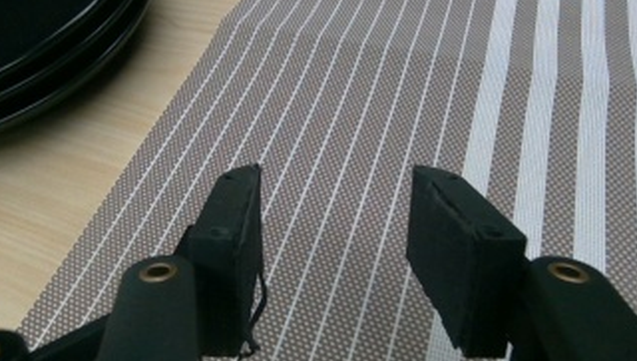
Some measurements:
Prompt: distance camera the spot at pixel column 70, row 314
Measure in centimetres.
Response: 16.7 centimetres

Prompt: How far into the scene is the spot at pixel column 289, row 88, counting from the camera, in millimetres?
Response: 226 millimetres

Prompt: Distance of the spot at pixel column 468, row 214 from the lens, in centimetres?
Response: 7.9 centimetres

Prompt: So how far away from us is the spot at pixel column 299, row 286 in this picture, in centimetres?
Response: 16.9 centimetres

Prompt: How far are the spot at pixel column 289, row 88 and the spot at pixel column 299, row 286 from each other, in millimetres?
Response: 106 millimetres

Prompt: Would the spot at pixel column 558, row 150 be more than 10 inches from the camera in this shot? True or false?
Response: false

